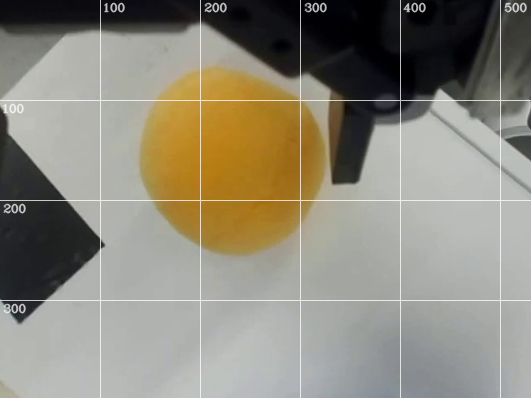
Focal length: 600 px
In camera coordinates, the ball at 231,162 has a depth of 0.199 m.
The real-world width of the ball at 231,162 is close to 0.066 m.
